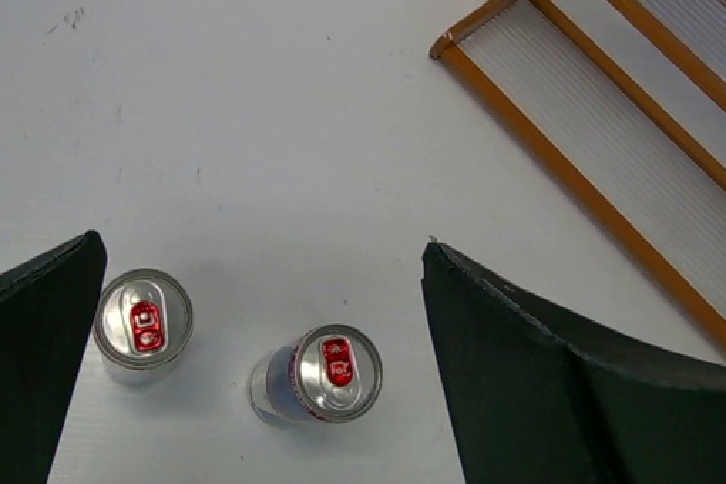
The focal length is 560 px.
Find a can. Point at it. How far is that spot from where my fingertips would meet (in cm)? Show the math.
Where the fingertips would meet: at (261, 252), depth ≈ 14.9 cm
Can: at (322, 377), depth ≈ 29.7 cm
Forward = object depth - fingertip depth = 29.7 - 14.9 = 14.8 cm
Right of the fingertips ≈ 2.6 cm
Down from the fingertips ≈ 8.5 cm
Total distance = sqrt(forward^2 + right^2 + down^2) = sqrt(14.8^2 + 2.6^2 + 8.5^2) = 17.3 cm
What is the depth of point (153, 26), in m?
0.521
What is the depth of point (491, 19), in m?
0.637
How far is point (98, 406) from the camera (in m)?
0.382
